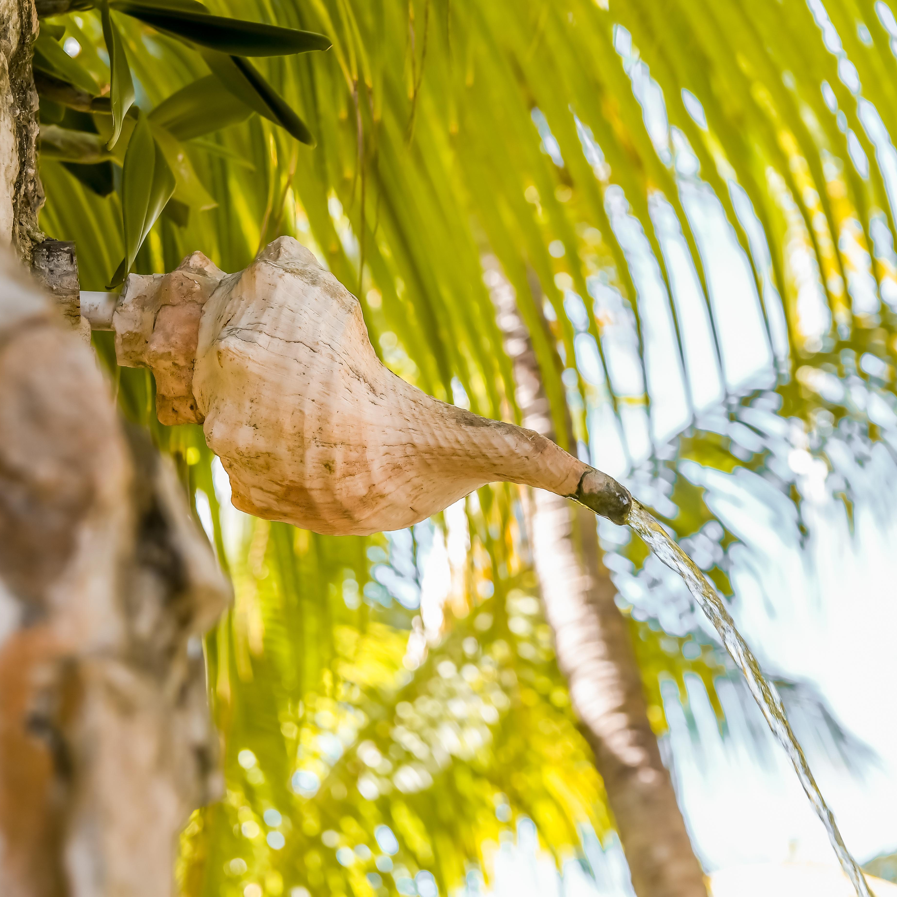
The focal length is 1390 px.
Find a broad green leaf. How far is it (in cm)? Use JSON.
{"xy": [142, 187], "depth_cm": 86.1}
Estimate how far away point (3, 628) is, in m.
0.425
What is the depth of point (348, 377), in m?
0.735
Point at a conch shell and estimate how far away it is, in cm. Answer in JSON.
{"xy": [321, 402], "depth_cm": 72.9}
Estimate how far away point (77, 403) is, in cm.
44.0
